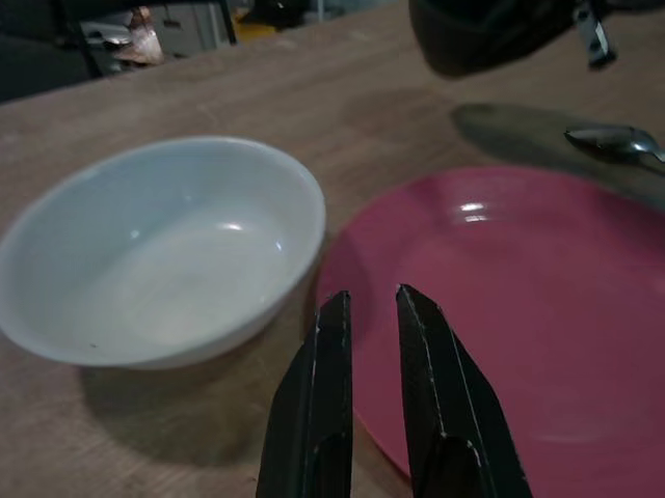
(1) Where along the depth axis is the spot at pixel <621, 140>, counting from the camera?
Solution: That's 30.3 centimeters.
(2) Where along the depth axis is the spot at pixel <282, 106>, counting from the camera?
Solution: That's 39.5 centimeters.
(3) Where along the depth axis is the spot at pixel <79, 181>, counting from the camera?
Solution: That's 22.9 centimeters.
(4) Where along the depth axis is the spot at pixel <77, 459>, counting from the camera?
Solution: That's 17.3 centimeters.
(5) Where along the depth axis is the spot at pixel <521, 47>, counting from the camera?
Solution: That's 26.6 centimeters.
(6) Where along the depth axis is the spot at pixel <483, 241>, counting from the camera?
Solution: That's 24.4 centimeters.
